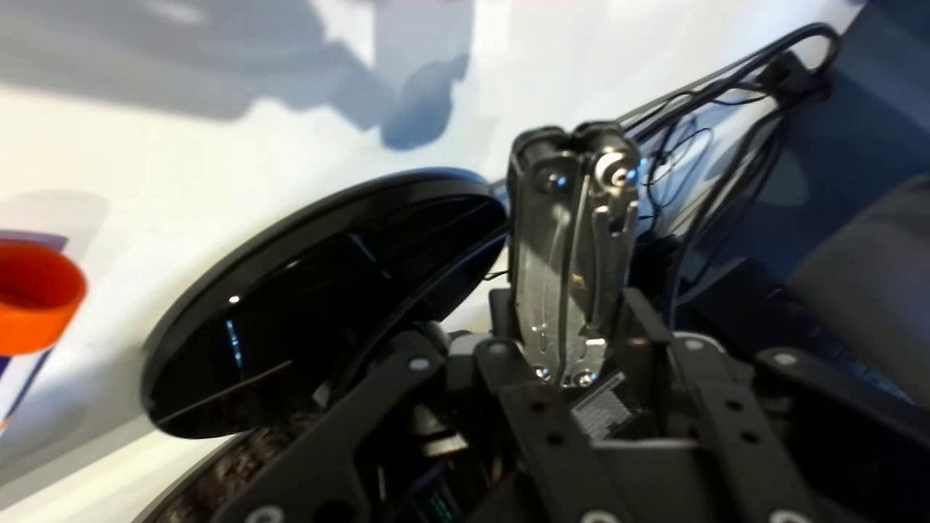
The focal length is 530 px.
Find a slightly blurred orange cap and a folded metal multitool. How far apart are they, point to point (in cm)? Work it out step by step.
Slightly blurred orange cap: pixel (43, 319), depth ≈ 14.0 cm
Folded metal multitool: pixel (541, 253), depth ≈ 14.7 cm
Difference in the image plane ≈ 13.2 cm
Depth difference = 14.7 - 14.0 = 0.7 cm
Distance = sqrt(difference in the image plane^2 + depth difference^2) = sqrt(13.2^2 + 0.7^2) = 13.2 cm
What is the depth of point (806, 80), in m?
0.450
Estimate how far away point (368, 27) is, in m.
0.159
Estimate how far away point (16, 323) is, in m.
0.135
